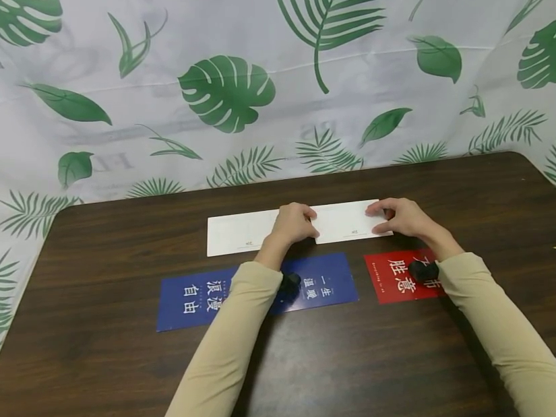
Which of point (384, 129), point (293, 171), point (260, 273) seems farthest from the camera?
point (293, 171)

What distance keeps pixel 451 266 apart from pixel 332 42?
407mm

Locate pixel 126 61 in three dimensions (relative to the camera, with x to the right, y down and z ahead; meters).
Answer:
(-0.214, -0.232, 0.456)

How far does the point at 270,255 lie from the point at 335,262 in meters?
0.147

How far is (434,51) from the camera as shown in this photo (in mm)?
504

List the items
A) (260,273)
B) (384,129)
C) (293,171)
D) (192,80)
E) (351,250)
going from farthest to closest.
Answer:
(293,171) > (384,129) > (351,250) > (192,80) > (260,273)

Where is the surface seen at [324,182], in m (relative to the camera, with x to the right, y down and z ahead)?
(0.102, -0.064, 0.698)

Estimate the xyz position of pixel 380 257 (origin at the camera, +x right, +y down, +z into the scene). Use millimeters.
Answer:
(179, 95, 558)

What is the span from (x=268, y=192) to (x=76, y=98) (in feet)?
1.222

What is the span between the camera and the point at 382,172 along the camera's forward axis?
0.711 meters

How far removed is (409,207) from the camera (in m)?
0.535

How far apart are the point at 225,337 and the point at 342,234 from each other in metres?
0.298

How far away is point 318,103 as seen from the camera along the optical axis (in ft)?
1.859

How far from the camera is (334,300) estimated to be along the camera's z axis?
0.517 m

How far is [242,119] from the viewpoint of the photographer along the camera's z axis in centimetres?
55.3

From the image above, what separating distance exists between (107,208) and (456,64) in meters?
0.717

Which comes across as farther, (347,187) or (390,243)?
(347,187)

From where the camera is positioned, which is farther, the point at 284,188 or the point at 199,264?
the point at 284,188

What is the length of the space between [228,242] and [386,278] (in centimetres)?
28.3

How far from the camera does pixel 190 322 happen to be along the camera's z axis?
50.8 cm

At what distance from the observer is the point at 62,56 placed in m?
0.446

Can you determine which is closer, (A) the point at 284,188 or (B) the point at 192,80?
(B) the point at 192,80

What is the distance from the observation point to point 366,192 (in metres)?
0.665
